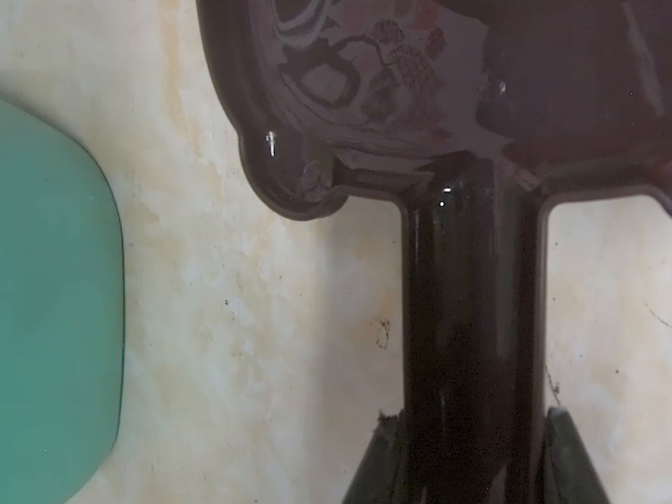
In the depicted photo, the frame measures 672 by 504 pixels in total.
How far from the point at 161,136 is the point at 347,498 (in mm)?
174

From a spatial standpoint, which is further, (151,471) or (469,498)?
(151,471)

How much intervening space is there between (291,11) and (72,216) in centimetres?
16.0

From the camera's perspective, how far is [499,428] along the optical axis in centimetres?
8.1

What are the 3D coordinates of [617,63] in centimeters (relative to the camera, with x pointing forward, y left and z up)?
(7.0, -4.9, 3.1)

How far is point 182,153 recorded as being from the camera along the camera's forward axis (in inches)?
8.17

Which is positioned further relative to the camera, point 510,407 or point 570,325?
point 570,325

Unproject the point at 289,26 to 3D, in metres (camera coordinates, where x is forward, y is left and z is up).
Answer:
(0.103, 0.010, 0.046)

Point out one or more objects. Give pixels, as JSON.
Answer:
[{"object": "dark brown dustpan", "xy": [624, 70]}]

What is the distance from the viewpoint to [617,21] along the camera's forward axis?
6.9cm

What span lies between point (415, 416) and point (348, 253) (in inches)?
3.35

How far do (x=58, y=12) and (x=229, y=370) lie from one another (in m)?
0.16

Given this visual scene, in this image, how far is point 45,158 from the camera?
0.757 feet

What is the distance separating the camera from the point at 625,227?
107 mm

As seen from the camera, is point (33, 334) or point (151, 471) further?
point (151, 471)

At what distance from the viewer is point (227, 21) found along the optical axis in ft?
0.36

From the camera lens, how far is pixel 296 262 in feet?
0.60

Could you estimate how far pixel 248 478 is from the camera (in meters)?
0.24
